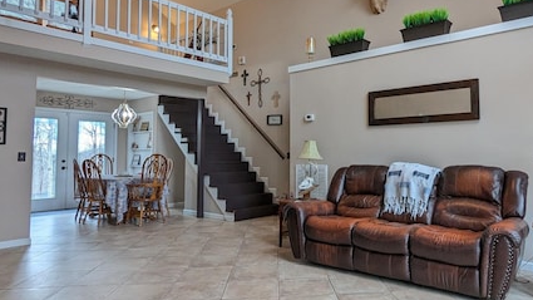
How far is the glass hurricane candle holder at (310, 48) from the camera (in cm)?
580.9
